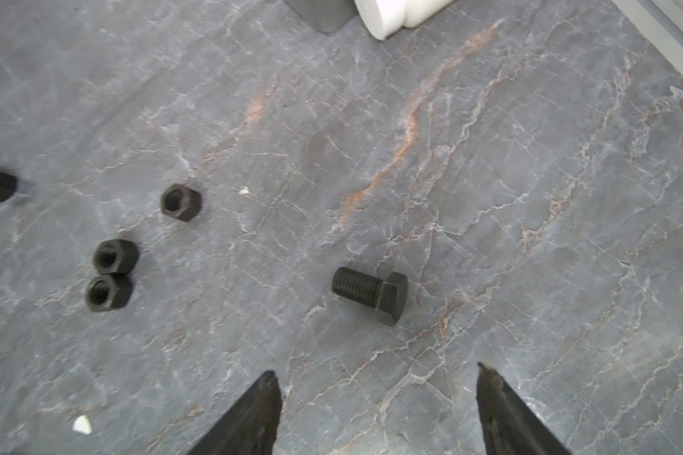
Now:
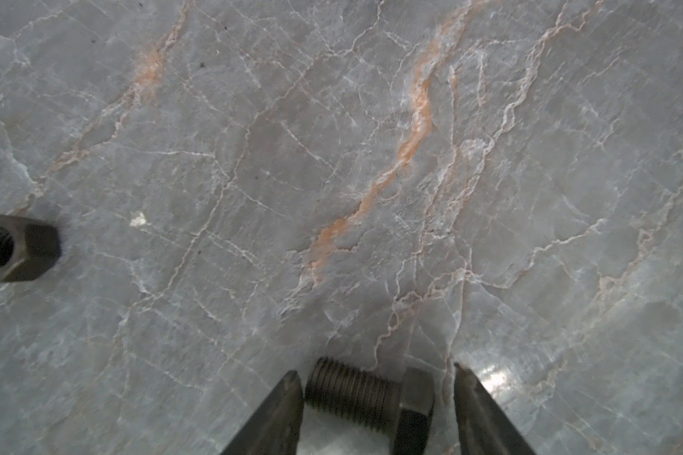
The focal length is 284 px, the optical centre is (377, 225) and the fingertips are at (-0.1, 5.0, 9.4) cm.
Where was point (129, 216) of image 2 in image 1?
[239, 188]
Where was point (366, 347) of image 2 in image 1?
[370, 267]
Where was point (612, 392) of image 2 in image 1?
[530, 303]
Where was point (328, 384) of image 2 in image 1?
[344, 279]
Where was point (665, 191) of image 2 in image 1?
[569, 176]
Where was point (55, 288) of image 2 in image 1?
[197, 227]
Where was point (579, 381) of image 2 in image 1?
[507, 295]
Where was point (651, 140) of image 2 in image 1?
[560, 145]
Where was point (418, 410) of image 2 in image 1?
[393, 284]
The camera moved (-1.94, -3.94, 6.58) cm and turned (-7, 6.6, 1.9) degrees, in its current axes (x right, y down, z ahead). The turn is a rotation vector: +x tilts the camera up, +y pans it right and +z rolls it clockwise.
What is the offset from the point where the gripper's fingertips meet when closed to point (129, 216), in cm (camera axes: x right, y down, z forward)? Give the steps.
In image 1: (239, 188)
Lens distortion: small
With the camera's turn undone = (239, 188) rotated by (7, -6.6, -1.9) degrees = (190, 154)
Parallax in y = 154 − 216 = -62 px
Pixels from centre = 154 − 225 = -71 px
Depth = (focal length × move down − pixels from centre × move ahead) ÷ parallax = (284 × (-3.94) − (-71) × 6.58) ÷ (-62) = (-1118.96 − (-467.18)) ÷ (-62) = -651.78 ÷ (-62) = 10.5 cm
Right of the camera = (x − centre x) × depth ÷ focal length = (129 − 377) × 10.5 ÷ 284 = -9.2 cm
Down from the camera = (y − centre y) × depth ÷ focal length = (216 − 225) × 10.5 ÷ 284 = -0.3 cm
From the fingertips = (right, down, depth) − fingertips = (-9.2, -0.3, 10.5) − (-0.1, 5.0, 9.4) = (-9.1, -5.3, 1.1) cm
Between the fingers? no
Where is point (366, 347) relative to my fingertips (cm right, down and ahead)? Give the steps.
In image 1: (370, 267)
Lens distortion: small
With the camera's turn undone = (370, 267) rotated by (7, -6.6, -1.9) degrees = (338, 233)
Parallax in y = 233 − 347 = -114 px
Pixels from centre = 233 − 225 = 8 px
Depth = (focal length × move down − pixels from centre × move ahead) ÷ parallax = (284 × (-3.94) − 8 × 6.58) ÷ (-114) = (-1118.96 − 52.64) ÷ (-114) = -1171.6 ÷ (-114) = 10.3 cm
Right of the camera ≈ -0.4 cm
Down from the camera ≈ 4.1 cm
From the fingertips = (right, down, depth) − fingertips = (-0.4, 4.1, 10.3) − (-0.1, 5.0, 9.4) = (-0.3, -0.9, 0.9) cm
Between the fingers? maybe
